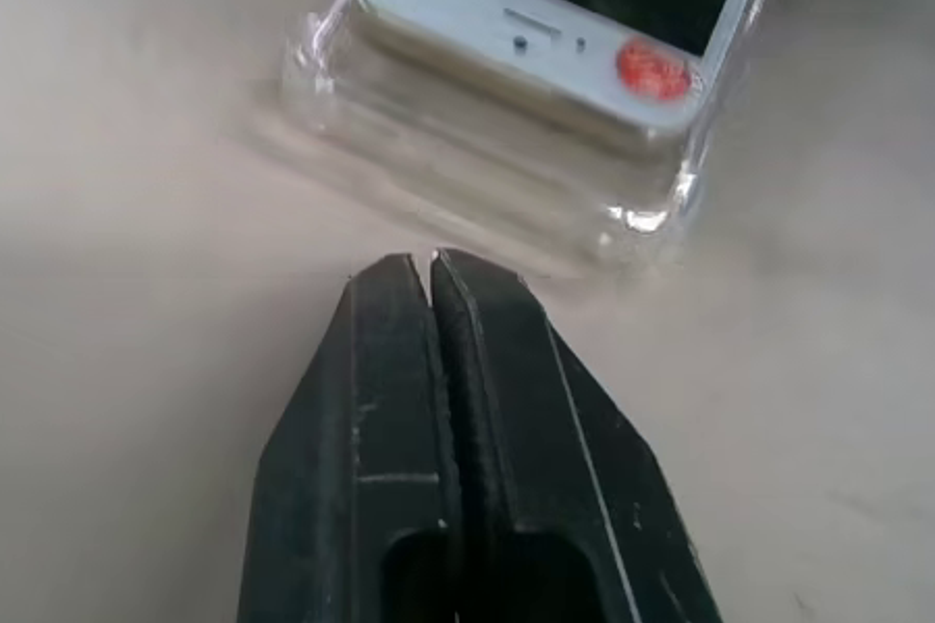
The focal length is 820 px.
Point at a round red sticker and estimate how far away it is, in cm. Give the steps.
Pixel: (657, 77)
Edge pixels: (617, 55), (687, 92)
Size in pixels = sqrt((687 - 617)^2 + (92 - 55)^2) = 79 px
Real size: about 1.0 cm
Depth = focal length * real size / size in pixels = 820 * 1.0 / 79 = 10.4 cm
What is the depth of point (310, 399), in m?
0.070
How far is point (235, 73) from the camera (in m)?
0.117
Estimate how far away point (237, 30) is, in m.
0.121
